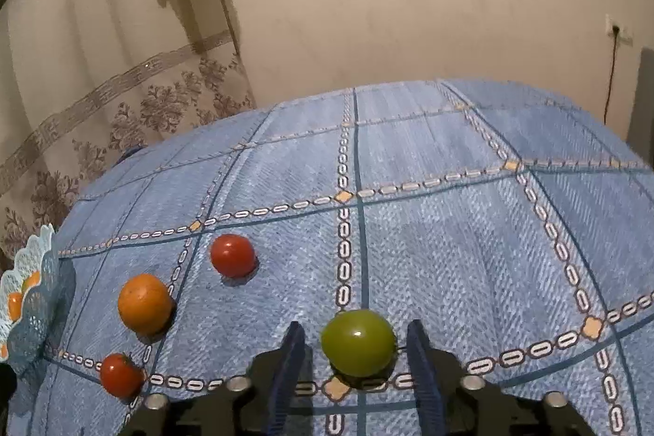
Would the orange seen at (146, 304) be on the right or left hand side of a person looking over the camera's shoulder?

left

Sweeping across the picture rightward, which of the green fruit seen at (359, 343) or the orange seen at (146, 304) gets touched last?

the green fruit

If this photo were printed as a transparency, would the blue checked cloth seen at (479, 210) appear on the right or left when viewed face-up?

right

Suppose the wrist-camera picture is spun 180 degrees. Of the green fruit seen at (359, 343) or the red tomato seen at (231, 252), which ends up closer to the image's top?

the green fruit

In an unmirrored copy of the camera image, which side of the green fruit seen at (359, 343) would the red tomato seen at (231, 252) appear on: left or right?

left

